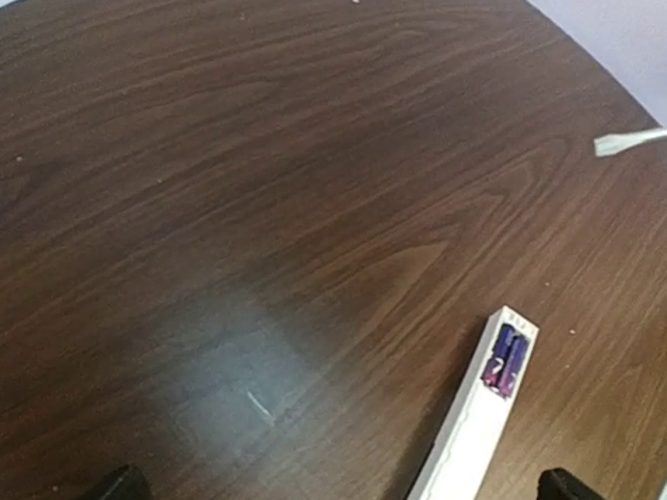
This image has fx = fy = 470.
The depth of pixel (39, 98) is 12.0 in.
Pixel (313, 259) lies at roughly 11.7 in from the camera.
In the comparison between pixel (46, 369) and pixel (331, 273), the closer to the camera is pixel (46, 369).
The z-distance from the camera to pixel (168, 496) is 8.2 in.
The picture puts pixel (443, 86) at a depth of 16.8 in.
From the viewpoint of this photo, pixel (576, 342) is 12.6 in away.
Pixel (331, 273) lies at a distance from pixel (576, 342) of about 7.7 in.
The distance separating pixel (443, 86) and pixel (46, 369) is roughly 15.8 in.
